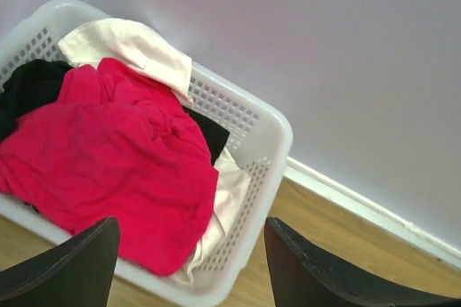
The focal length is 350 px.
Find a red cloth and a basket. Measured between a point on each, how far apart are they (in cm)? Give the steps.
Red cloth: pixel (117, 150), depth ≈ 34.5 cm
Basket: pixel (259, 142), depth ≈ 46.7 cm
Offset across the image ≈ 16.1 cm
Depth offset = 46.7 − 34.5 = 12.2 cm
Total distance = √(offset across the image² + depth offset²) = √(16.1² + 12.2²) = 20.2 cm
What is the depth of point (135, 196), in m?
0.38
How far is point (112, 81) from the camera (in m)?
0.41
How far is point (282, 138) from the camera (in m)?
0.44
